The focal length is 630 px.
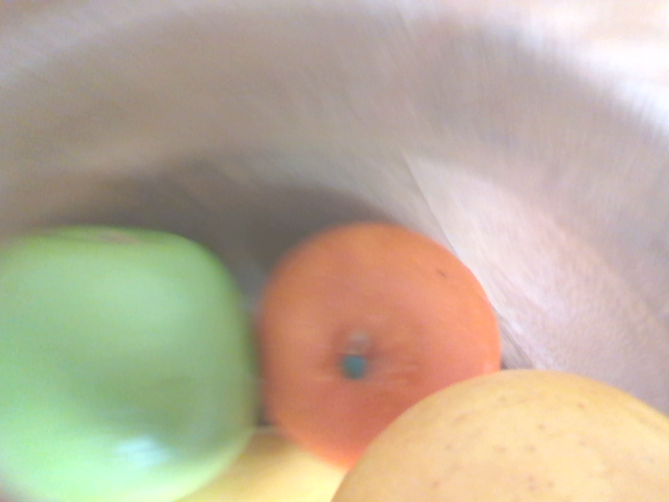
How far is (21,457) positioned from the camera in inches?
6.16

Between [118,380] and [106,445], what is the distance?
16 mm

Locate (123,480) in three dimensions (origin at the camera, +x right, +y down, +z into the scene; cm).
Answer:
(-5.3, 5.9, 16.0)

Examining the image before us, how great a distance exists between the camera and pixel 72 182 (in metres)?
0.207

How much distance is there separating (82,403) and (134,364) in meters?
0.015

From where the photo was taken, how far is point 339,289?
18.4 cm

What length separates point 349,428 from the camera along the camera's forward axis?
0.610ft

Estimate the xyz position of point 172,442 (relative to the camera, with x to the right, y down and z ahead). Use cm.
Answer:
(-4.1, 5.0, 16.2)

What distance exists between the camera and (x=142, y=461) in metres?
0.160

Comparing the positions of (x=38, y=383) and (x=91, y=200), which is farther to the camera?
(x=91, y=200)

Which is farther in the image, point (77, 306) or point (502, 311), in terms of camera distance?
point (502, 311)

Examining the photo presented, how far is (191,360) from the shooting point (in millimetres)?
166

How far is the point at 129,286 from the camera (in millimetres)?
163

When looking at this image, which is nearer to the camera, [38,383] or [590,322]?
[38,383]

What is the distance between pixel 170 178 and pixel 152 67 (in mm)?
36

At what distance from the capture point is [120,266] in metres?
0.165

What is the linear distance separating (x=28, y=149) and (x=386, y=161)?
0.368 feet

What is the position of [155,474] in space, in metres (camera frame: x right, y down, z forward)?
(-0.046, 0.058, 0.162)

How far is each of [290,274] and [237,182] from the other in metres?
0.038

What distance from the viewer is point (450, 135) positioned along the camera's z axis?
0.632ft

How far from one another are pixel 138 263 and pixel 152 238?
1.4 cm
